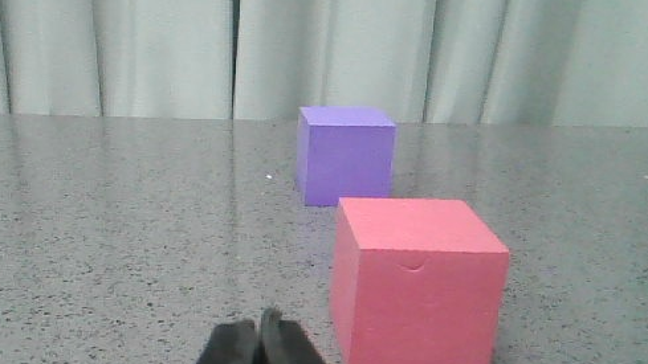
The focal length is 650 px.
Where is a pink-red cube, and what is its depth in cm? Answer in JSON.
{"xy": [420, 266], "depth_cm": 25.4}
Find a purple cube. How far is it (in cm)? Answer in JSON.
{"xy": [347, 143], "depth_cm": 44.8}
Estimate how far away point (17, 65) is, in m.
0.694
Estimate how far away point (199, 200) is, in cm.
47.1
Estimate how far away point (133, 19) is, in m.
0.678
